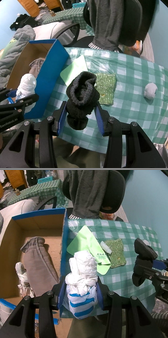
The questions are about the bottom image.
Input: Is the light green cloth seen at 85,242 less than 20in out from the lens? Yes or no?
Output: Yes
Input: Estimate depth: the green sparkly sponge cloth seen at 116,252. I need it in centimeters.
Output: 28.2cm
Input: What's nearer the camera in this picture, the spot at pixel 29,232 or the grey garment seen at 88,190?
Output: The spot at pixel 29,232
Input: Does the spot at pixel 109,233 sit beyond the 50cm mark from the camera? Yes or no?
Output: No
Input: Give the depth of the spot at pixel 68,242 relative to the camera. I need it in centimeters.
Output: 28.8cm
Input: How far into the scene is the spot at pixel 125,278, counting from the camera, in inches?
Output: 10.7in
